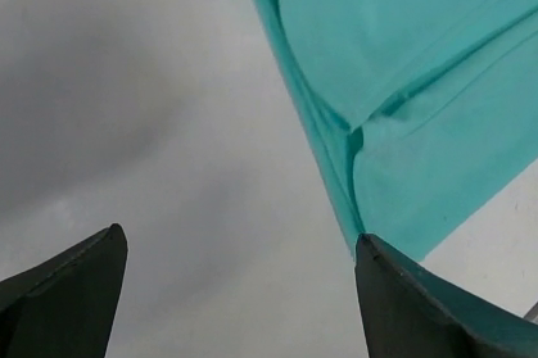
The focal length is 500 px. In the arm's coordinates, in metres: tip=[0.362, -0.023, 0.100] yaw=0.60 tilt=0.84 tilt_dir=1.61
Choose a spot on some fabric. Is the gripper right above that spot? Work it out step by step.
Fabric: pixel (450, 16)
Going straight down, the gripper lands at: (143, 186)
Offset right in the picture ≈ 0.188 m
Offset up in the picture ≈ 0.087 m
Picture right, in the arm's axes = (cos(yaw), sin(yaw)) = (cos(0.60), sin(0.60)) = (0.825, 0.565)
Picture up, in the arm's axes = (-sin(yaw), cos(yaw)) = (-0.565, 0.825)
Move = offset right × picture right + offset up × picture up = 0.188 × (0.825, 0.565) + 0.087 × (-0.565, 0.825) = (0.106, 0.178) m
New position = tip + move = (0.362, -0.023) + (0.106, 0.178) = (0.468, 0.155) m
Length of the move = √(0.106² + 0.178²) = 0.207 m
Lined up (within 0.02 m)? 0.207 ≥ 0.02, so no
